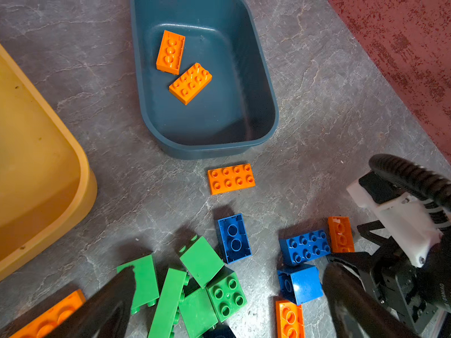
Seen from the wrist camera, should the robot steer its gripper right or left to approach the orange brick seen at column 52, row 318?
Left
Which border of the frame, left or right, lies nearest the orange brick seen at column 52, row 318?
Left
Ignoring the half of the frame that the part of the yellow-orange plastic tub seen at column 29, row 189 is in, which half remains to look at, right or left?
Right
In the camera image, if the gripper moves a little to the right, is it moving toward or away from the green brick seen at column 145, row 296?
Away from
